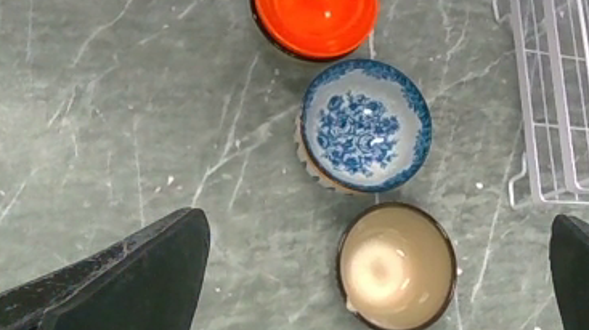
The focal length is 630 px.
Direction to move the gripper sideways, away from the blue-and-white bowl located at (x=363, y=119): right.
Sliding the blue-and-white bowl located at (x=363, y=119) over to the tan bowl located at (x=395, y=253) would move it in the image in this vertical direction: down.
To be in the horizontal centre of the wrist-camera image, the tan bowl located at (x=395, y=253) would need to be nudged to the left.
